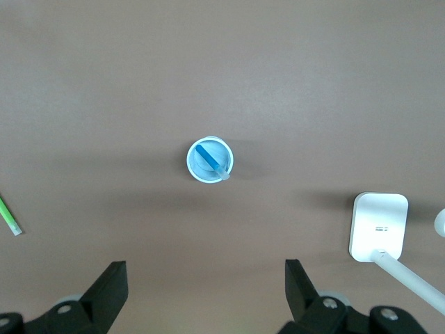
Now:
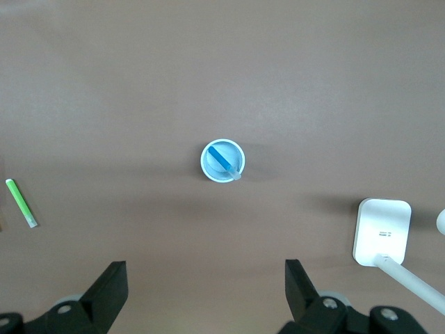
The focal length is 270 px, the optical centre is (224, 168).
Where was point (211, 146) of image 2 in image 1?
[198, 144]
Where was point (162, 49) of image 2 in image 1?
[142, 43]
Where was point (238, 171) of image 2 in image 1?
[227, 171]
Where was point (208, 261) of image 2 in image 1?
[200, 263]
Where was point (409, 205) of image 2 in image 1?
[406, 198]
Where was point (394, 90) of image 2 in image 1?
[389, 79]
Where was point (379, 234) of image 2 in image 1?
[376, 229]
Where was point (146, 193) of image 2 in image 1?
[133, 195]
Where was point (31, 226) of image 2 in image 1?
[15, 234]
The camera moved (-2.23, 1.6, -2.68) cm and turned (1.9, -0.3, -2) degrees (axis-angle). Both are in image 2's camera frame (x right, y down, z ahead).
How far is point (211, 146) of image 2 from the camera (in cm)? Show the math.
Match in image 1: (198, 144)
Lens distortion: small
Corrected for the turn = (198, 144) rotated by (-1.9, 0.3, 2) degrees = (200, 152)
Shift in x = 200 - 211 = -11 px
Pixels from centre = 200 - 224 = -24 px
Depth = (focal length * move right - pixels from centre * move ahead) / shift = (270 * (-2.23) - (-24) * (-2.68)) / (-11) = (-602.1 - 64.32) / (-11) = -666.42 / (-11) = 60.6 cm
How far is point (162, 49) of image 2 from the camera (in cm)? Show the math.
Match in image 1: (142, 43)
Lens distortion: small
Corrected for the turn = (142, 43) rotated by (-1.9, 0.3, 2) degrees = (149, 51)
Shift in x = 149 - 162 = -13 px
Pixels from centre = 149 - 224 = -75 px
Depth = (focal length * move right - pixels from centre * move ahead) / shift = (270 * (-2.23) - (-75) * (-2.68)) / (-13) = (-602.1 - 201) / (-13) = -803.1 / (-13) = 61.8 cm
